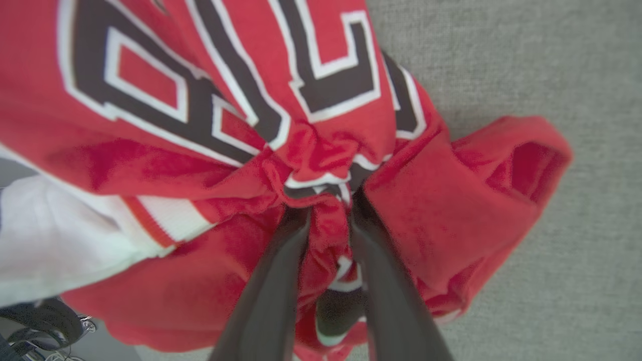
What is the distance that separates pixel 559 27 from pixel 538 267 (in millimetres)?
72

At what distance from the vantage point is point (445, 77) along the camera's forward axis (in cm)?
7.0

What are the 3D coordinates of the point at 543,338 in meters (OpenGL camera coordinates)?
(0.081, -0.060, -0.083)

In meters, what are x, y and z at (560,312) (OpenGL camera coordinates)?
(0.082, -0.048, -0.078)

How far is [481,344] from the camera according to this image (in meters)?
0.092

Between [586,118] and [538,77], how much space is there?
18mm

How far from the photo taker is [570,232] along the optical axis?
73 millimetres

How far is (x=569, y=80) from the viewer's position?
0.203 ft

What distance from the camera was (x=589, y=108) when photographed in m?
0.062

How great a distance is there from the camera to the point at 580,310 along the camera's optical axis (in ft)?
0.251

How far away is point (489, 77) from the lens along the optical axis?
6.7 cm

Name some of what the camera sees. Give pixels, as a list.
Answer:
- white sleeve (55,240)
- garment (200,74)

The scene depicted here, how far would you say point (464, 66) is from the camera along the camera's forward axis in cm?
6.8
